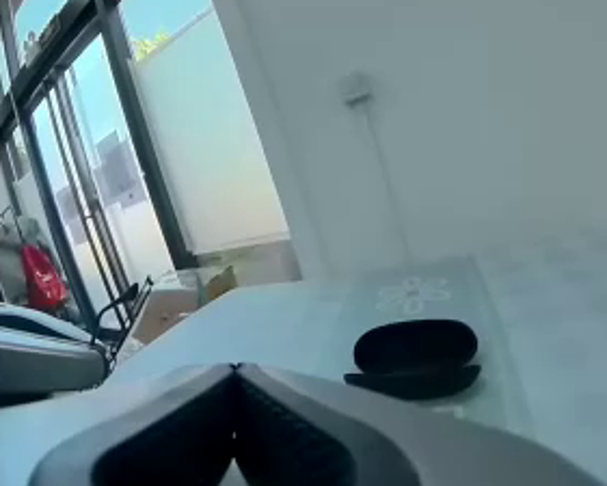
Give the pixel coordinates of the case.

(413, 355)

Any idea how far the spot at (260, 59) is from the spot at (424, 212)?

Approximately 73.8 cm

